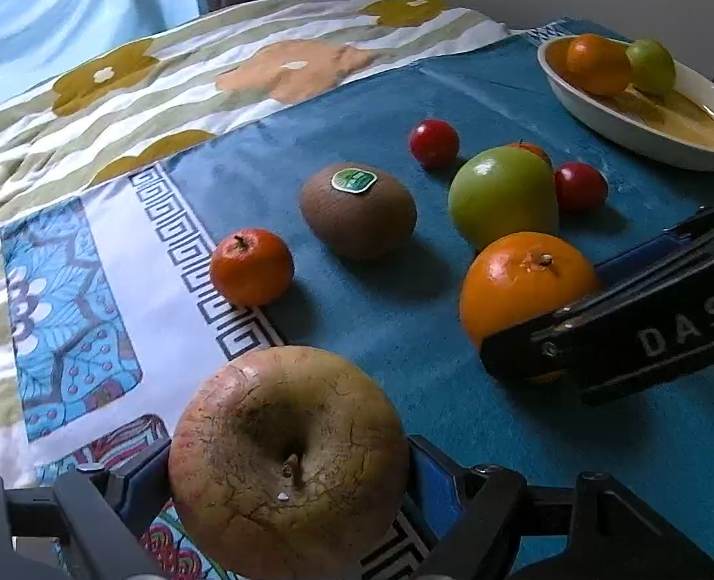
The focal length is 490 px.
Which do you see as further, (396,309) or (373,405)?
(396,309)

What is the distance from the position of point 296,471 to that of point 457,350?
0.113 metres

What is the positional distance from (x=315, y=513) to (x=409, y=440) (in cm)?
3.6

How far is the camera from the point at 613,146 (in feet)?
1.015

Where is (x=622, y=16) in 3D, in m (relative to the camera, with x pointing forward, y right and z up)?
(0.839, 0.603, 0.608)

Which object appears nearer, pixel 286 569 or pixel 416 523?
pixel 286 569

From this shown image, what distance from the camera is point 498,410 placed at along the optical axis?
0.624 ft

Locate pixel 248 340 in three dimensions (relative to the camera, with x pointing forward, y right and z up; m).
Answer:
(0.219, -0.049, -0.023)

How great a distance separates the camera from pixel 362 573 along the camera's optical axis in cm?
14.8

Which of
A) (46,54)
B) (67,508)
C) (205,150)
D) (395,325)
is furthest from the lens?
(46,54)

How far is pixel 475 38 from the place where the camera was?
864 mm

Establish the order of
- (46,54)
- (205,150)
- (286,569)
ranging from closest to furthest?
1. (286,569)
2. (205,150)
3. (46,54)

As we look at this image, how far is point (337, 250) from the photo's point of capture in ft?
0.779

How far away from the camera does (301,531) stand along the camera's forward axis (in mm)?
107

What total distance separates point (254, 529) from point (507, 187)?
0.178m

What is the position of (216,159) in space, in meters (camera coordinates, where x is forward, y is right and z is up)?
(0.324, -0.095, 0.092)

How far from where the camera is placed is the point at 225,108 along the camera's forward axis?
75.7 cm

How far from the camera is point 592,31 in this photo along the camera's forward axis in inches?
18.77

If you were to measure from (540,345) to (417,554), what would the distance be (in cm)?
8.3

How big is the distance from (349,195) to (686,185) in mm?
245

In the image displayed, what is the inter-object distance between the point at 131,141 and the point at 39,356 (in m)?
0.617

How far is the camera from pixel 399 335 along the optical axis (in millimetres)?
218

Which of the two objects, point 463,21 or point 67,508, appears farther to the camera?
point 463,21
